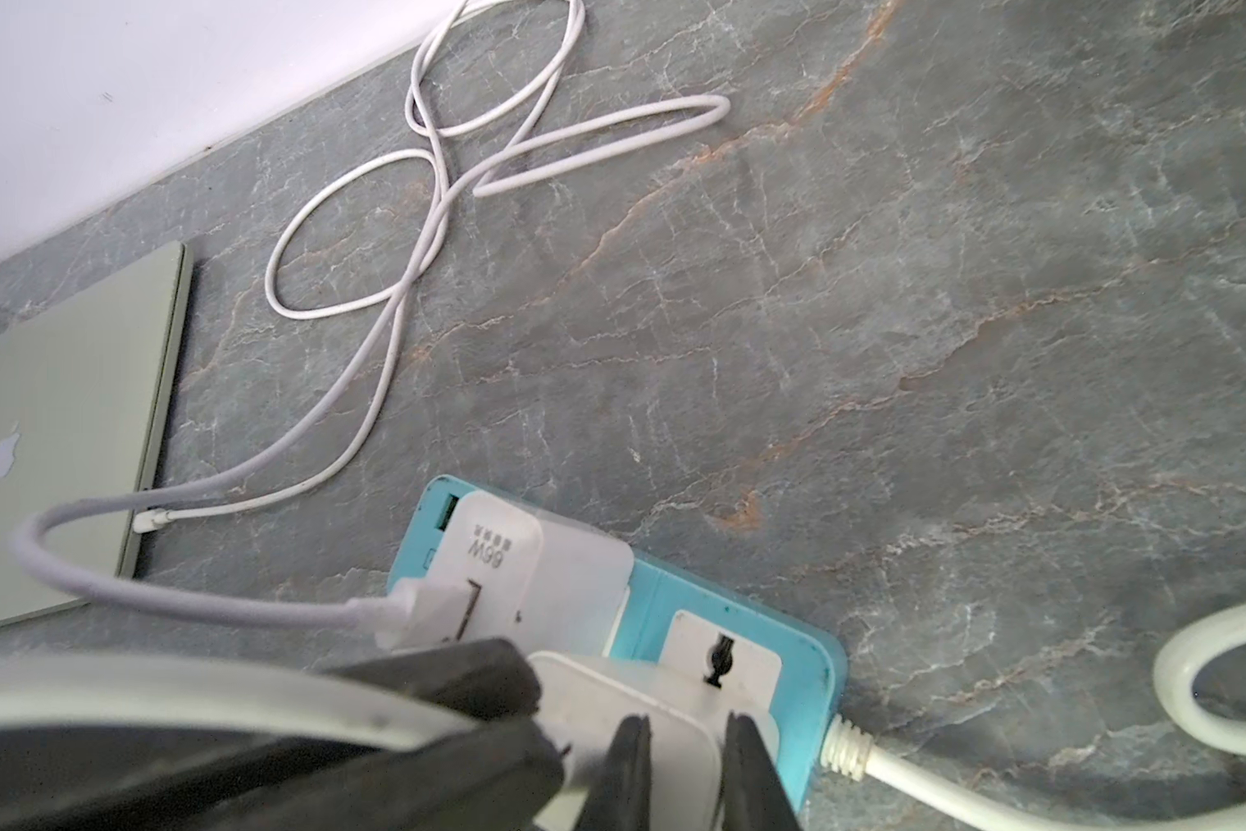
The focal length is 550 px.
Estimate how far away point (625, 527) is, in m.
0.21
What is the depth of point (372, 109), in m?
0.34
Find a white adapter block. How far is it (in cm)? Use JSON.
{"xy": [547, 573], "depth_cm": 13.8}
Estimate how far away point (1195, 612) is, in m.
0.14
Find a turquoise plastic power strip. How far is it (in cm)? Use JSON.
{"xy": [662, 591], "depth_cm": 15.7}
